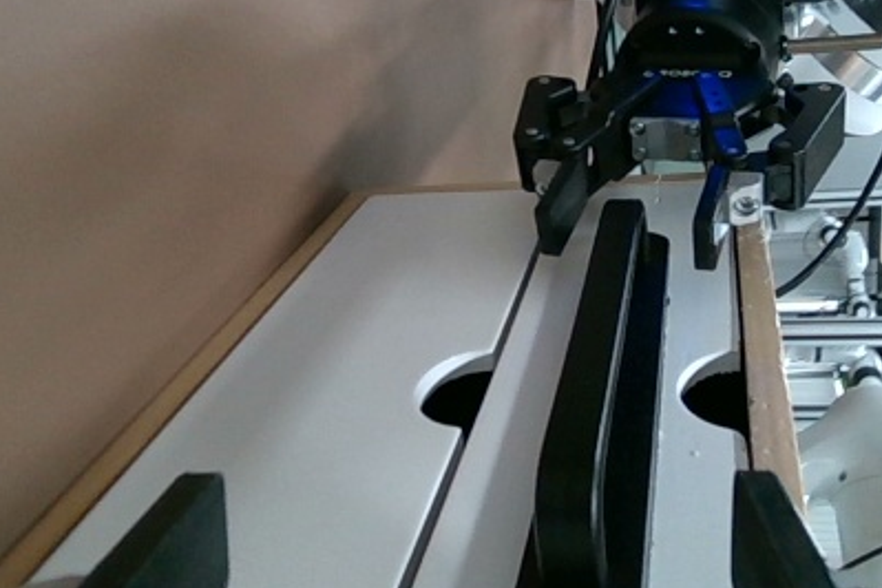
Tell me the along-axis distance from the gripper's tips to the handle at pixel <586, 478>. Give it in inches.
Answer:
1.2 inches
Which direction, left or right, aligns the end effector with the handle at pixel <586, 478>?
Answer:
right
